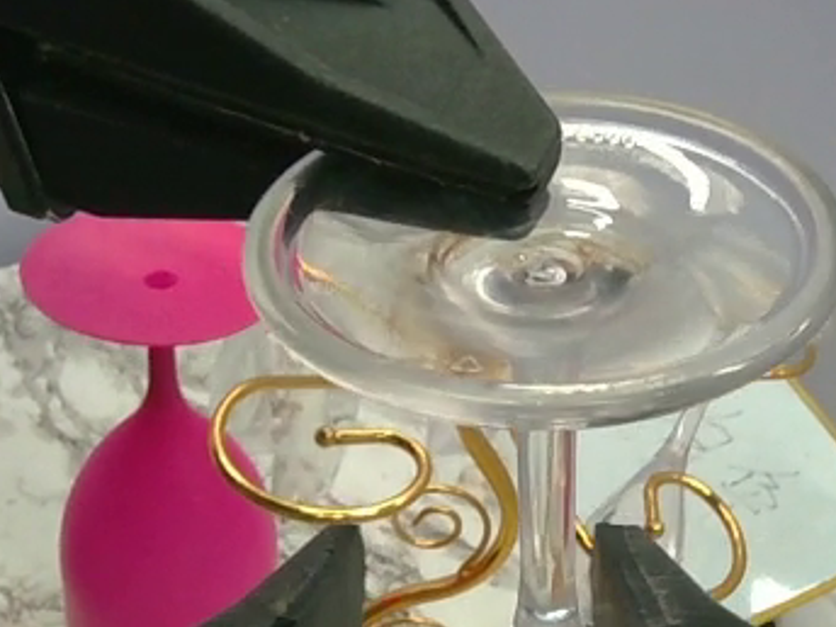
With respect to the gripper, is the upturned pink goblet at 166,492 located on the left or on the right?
Left.

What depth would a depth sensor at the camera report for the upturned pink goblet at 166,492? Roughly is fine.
32 cm.

